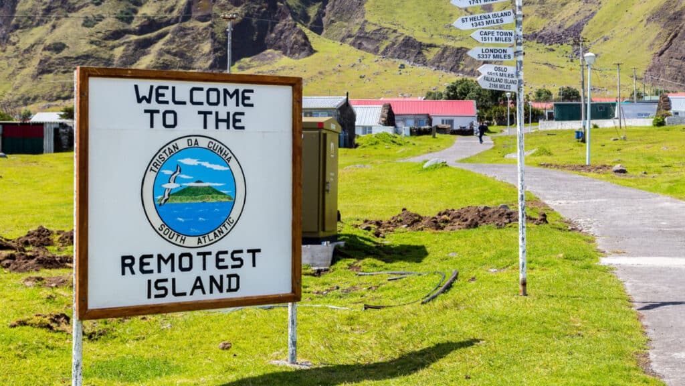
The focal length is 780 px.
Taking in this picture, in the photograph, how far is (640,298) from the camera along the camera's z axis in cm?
958

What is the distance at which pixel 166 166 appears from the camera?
689cm

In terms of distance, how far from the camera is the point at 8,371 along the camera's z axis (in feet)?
25.4

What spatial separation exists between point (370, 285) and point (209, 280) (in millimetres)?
5816

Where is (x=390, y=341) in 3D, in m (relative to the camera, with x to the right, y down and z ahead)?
(0.52, 1.61, 8.45)

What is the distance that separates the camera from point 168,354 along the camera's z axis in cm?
866

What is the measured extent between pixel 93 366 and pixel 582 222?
1247cm

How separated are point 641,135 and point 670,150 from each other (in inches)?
778

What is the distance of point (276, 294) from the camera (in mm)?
7434

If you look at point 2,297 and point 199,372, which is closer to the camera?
point 199,372

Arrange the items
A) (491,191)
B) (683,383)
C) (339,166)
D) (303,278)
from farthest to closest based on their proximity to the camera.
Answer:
1. (339,166)
2. (491,191)
3. (303,278)
4. (683,383)

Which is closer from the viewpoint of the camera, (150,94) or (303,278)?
(150,94)

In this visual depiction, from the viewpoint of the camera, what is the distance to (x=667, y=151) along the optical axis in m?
43.6

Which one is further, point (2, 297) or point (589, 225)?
point (589, 225)

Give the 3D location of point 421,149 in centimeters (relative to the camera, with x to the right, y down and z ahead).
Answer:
(597, -325, 5862)

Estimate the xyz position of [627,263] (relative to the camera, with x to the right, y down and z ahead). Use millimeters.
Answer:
(4453, 1101, 12141)

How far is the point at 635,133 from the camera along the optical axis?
67.3m

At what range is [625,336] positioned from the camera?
7.71 metres

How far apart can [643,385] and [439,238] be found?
10.6 metres

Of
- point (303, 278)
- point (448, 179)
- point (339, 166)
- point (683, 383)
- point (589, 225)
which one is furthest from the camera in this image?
point (339, 166)

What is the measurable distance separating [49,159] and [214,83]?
48.8m

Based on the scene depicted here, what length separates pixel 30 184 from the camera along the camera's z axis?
112 ft

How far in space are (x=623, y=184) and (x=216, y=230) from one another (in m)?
22.7
